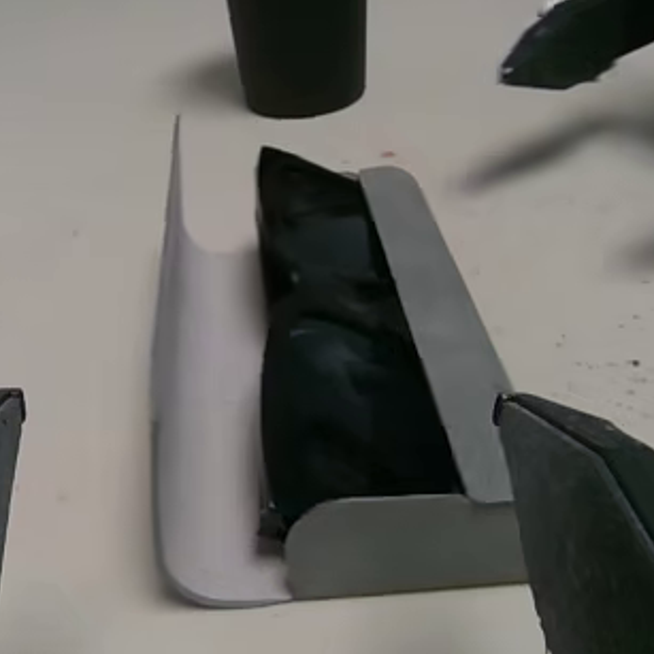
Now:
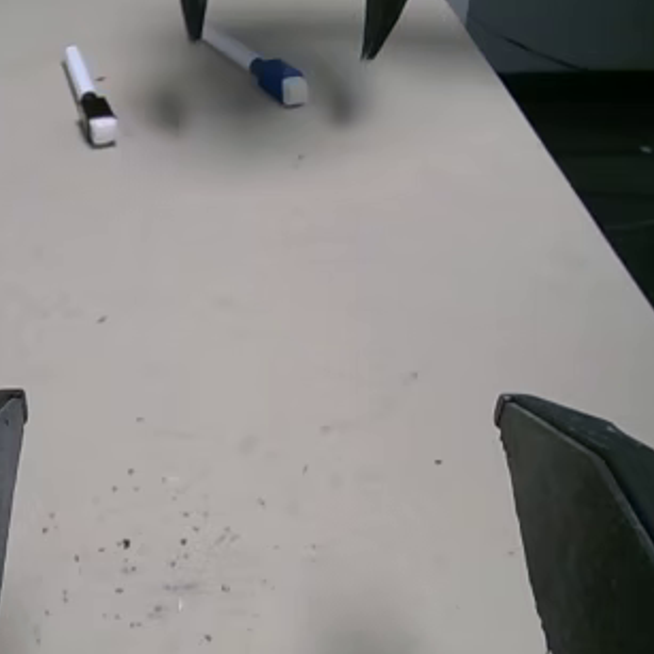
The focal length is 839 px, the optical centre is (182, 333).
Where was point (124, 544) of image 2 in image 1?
[630, 358]
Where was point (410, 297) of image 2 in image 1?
out of view
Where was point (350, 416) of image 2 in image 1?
out of view
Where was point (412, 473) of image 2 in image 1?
out of view
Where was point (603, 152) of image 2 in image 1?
out of view
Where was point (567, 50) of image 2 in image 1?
out of view
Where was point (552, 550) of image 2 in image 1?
on the gripper
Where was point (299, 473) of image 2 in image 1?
out of view
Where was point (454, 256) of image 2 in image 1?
out of view
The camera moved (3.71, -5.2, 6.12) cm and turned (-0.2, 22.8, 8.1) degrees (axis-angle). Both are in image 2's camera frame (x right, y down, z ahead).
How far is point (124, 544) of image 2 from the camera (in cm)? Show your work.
Same point in image 1: (630, 358)
Lens distortion: small
Corrected for the turn = (630, 358) rotated by (0.2, -22.8, -8.1) degrees = (260, 318)
Disparity in y = 318 - 544 = -226 px
Pixels from centre = 318 - 333 = -15 px
Depth = (focal length · move down - pixels from centre · move ahead) / disparity = (839 · (-5.2) - (-15) · 6.12) / (-226) = (-4362.8 - (-91.8)) / (-226) = -4271 / (-226) = 18.9 cm
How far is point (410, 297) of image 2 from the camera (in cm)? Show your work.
Same point in image 1: out of view, so can't triangulate
Depth ≈ 25.5 cm
